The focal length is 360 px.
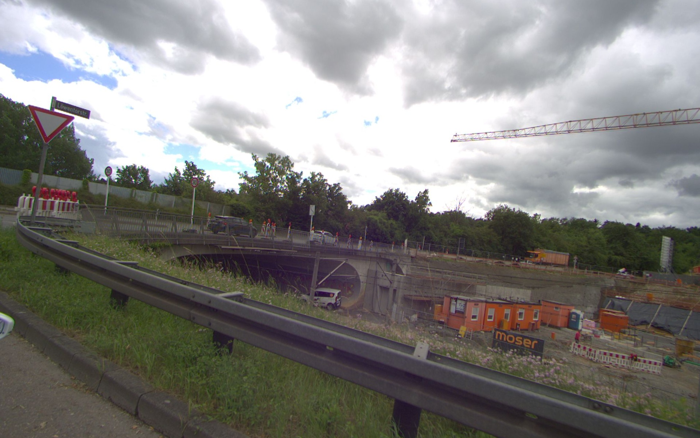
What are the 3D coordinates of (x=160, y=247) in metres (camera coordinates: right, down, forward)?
(-9.26, 0.87, 17.40)

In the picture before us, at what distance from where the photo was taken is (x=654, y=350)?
3915 cm

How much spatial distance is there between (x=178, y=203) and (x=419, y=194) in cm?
4809

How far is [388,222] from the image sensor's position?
200 ft

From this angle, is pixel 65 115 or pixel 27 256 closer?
pixel 27 256

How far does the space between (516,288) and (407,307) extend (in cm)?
1796

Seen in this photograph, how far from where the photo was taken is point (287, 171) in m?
49.3

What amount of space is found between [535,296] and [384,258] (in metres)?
25.9

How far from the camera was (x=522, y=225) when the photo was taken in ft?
240

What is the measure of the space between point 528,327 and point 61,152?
58.5 m

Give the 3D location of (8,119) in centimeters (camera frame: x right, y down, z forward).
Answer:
(-3834, -1173, 4019)

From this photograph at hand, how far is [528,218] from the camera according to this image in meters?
73.9

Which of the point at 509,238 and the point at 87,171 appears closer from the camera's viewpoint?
the point at 87,171

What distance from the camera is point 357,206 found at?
6336 centimetres

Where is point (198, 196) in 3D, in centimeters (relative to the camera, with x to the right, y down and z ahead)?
(-1705, -339, 3993)

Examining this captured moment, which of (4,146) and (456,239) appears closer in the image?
(4,146)

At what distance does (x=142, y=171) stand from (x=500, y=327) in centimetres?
7117

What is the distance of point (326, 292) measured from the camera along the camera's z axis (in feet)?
115

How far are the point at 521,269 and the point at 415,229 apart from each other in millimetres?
18773

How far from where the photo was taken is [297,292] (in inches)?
1536

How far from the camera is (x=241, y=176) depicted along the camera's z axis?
155 ft

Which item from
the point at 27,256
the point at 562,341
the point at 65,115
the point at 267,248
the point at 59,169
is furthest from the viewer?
the point at 59,169

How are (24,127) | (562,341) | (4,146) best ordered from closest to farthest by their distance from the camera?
(562,341) < (4,146) < (24,127)
